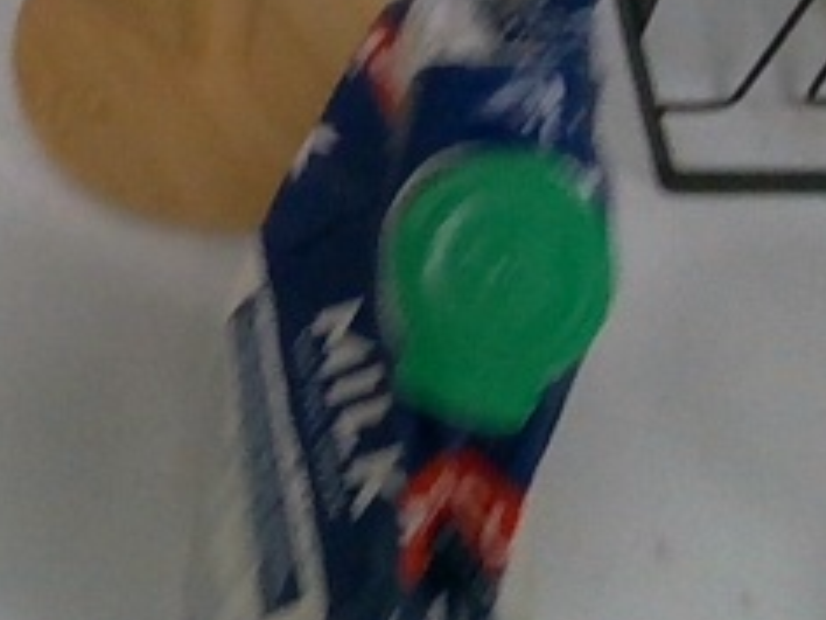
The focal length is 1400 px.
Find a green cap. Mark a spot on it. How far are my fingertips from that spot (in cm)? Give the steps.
Where the fingertips would meet: pixel (392, 428), depth ≈ 10.2 cm
Green cap: pixel (498, 250), depth ≈ 18.2 cm
Ahead = object depth - fingertip depth = 18.2 - 10.2 = 8.0 cm
Right of the fingertips ≈ 2.1 cm
Down from the fingertips ≈ -0.6 cm
Straight-line distance = sqrt(ahead^2 + right^2 + down^2) = sqrt(8.0^2 + 2.1^2 + (-0.6)^2) = 8.3 cm
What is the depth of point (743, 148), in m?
0.447
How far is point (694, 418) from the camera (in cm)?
39.3
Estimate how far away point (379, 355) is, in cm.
26.3
